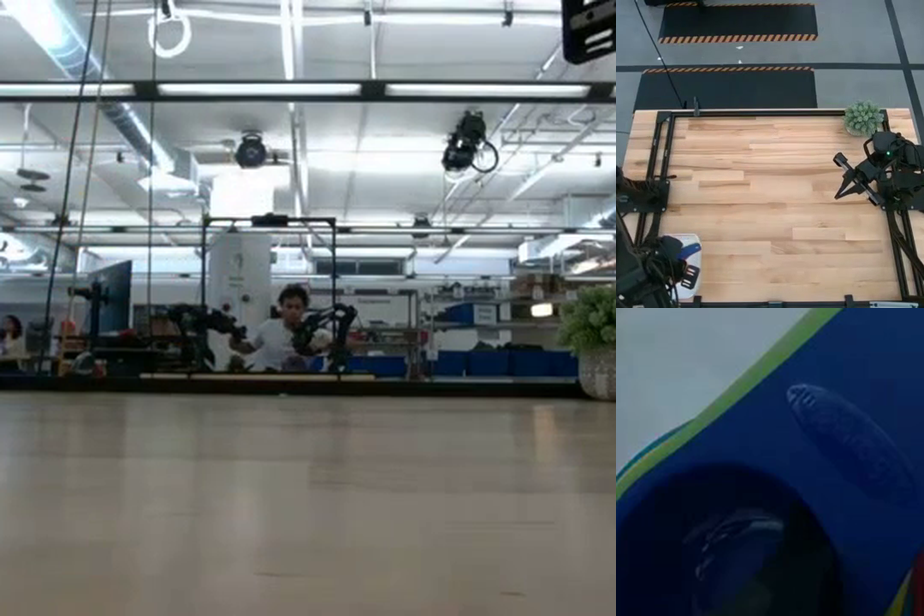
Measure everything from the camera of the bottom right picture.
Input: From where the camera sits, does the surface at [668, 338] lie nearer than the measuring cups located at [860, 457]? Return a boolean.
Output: False
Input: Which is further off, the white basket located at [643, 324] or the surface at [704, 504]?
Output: The white basket located at [643, 324]
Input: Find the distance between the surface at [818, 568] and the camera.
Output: 77 mm
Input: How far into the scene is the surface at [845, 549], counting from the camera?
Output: 87 mm
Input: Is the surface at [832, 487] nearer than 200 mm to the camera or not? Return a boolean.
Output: True
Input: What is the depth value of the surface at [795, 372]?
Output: 92 mm
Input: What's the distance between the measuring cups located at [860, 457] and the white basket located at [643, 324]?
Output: 184 mm
